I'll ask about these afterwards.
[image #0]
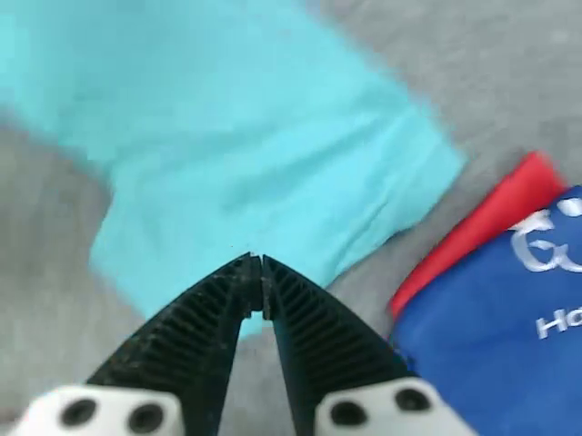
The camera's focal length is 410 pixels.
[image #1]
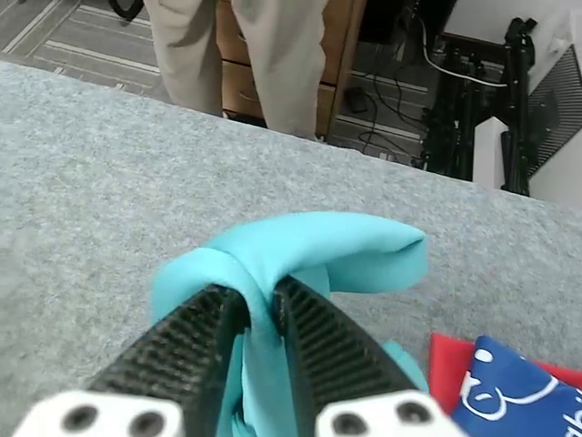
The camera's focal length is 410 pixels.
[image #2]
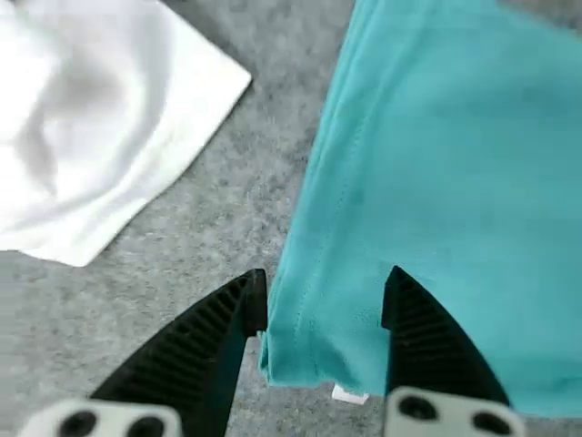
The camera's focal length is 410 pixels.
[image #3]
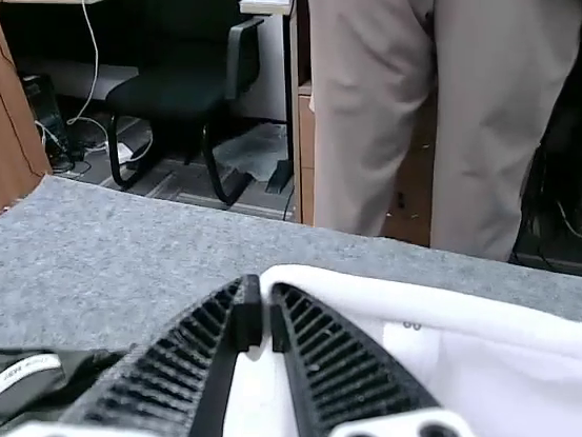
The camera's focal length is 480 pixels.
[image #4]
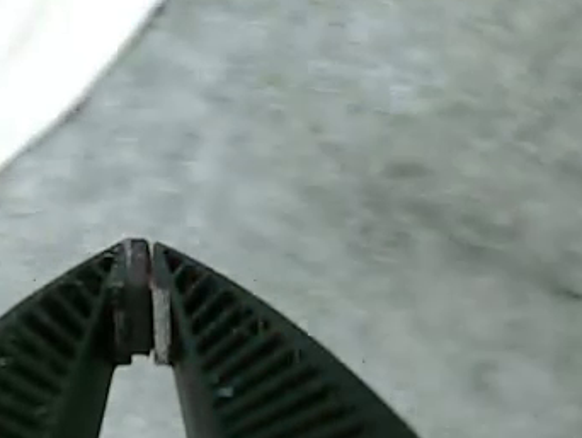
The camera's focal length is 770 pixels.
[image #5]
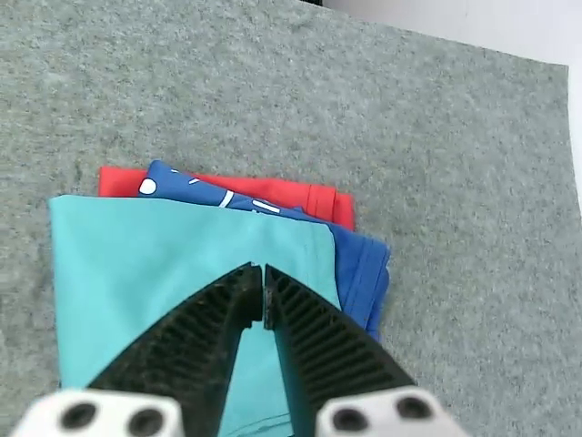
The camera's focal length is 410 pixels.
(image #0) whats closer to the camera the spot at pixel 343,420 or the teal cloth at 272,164 the spot at pixel 343,420
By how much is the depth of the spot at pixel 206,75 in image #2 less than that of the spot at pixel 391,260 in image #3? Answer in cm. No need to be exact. 25 cm
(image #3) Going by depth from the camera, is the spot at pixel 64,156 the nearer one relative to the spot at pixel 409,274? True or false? false
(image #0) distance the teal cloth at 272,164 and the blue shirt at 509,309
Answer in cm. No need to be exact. around 17 cm
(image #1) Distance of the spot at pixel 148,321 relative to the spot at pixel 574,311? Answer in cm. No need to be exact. around 36 cm
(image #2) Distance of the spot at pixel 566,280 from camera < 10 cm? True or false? false
